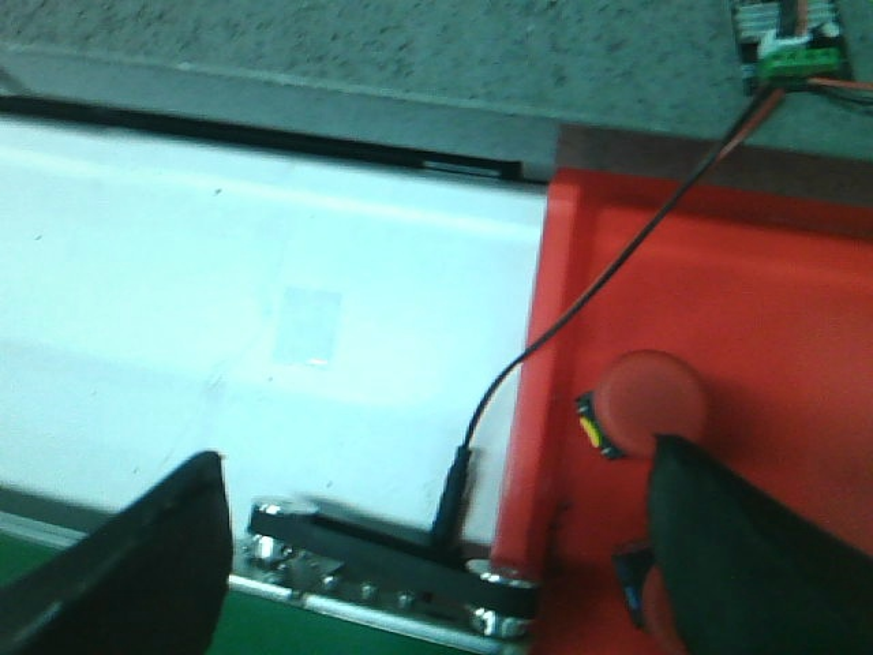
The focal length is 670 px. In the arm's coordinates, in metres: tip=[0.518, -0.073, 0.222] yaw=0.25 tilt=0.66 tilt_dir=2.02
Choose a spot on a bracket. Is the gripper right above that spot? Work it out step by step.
Bracket: pixel (383, 553)
Going straight down, the gripper lands at: (505, 501)
Offset right in the picture ≈ -0.043 m
Offset up in the picture ≈ -0.017 m
Picture right, in the arm's axes = (cos(yaw), sin(yaw)) = (cos(0.25), sin(0.25)) = (0.969, 0.247)
Picture up, in the arm's axes = (-sin(yaw), cos(yaw)) = (-0.247, 0.969)
Move = offset right × picture right + offset up × picture up = -0.043 × (0.969, 0.247) + (-0.017) × (-0.247, 0.969) = (-0.037, -0.027) m
New position = tip + move = (0.518, -0.073) + (-0.037, -0.027) = (0.481, -0.100) m
Length of the move = √((-0.037)² + (-0.027)²) = 0.046 m
Lined up (within 0.02 m)? 0.046 ≥ 0.02, so no
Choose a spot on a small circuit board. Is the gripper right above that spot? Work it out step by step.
Small circuit board: pixel (790, 38)
Going straight down, the gripper lands at: (505, 501)
Offset right in the picture ≈ 0.106 m
Offset up in the picture ≈ 0.140 m
Picture right, in the arm's axes = (cos(yaw), sin(yaw)) = (cos(0.25), sin(0.25)) = (0.969, 0.247)
Picture up, in the arm's axes = (-sin(yaw), cos(yaw)) = (-0.247, 0.969)
Move = offset right × picture right + offset up × picture up = 0.106 × (0.969, 0.247) + 0.140 × (-0.247, 0.969) = (0.068, 0.162) m
New position = tip + move = (0.518, -0.073) + (0.068, 0.162) = (0.586, 0.089) m
Length of the move = √(0.068² + 0.162²) = 0.176 m
Lined up (within 0.02 m)? 0.176 ≥ 0.02, so no
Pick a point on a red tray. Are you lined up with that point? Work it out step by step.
Red tray: pixel (723, 300)
Going straight down, the gripper lands at: (505, 501)
Offset right in the picture ≈ 0.103 m
Offset up in the picture ≈ 0.085 m
Picture right, in the arm's axes = (cos(yaw), sin(yaw)) = (cos(0.25), sin(0.25)) = (0.969, 0.247)
Picture up, in the arm's axes = (-sin(yaw), cos(yaw)) = (-0.247, 0.969)
Move = offset right × picture right + offset up × picture up = 0.103 × (0.969, 0.247) + 0.085 × (-0.247, 0.969) = (0.079, 0.108) m
New position = tip + move = (0.518, -0.073) + (0.079, 0.108) = (0.597, 0.035) m
Length of the move = √(0.079² + 0.108²) = 0.134 m
Lined up (within 0.02 m)? 0.134 ≥ 0.02, so no
